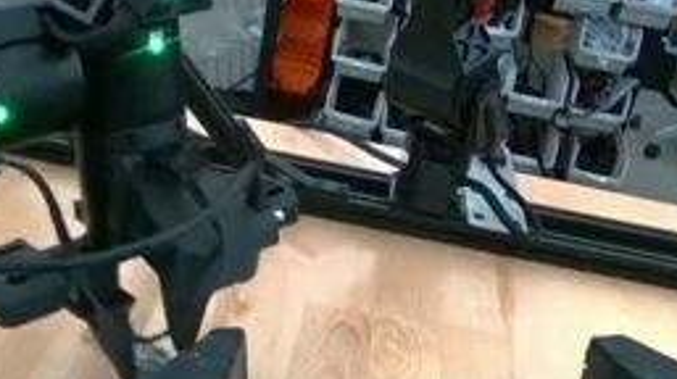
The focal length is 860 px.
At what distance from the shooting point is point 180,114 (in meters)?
0.412

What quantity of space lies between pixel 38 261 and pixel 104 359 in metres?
0.121

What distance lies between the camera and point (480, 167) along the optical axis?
2.344 ft

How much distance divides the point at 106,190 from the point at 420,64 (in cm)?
30.4

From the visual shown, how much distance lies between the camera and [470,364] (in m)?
0.551

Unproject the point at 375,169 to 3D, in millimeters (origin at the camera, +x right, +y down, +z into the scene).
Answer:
(32, -17, 762)

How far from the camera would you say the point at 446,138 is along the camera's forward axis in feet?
2.224

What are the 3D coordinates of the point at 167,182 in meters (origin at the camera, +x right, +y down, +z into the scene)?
(-0.082, -0.003, 0.403)

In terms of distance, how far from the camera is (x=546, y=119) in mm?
2258

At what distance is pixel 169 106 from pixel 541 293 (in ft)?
1.184

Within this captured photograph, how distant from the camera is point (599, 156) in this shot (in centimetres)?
237.3

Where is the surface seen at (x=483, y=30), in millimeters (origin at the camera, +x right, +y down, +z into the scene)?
(108, -119, 643)

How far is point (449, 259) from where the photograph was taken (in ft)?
2.211

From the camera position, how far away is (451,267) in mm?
662

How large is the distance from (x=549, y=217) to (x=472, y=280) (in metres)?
0.121

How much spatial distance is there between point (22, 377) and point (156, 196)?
14.7cm

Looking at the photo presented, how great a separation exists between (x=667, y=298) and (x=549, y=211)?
0.122 meters

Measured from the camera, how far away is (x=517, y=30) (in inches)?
87.33
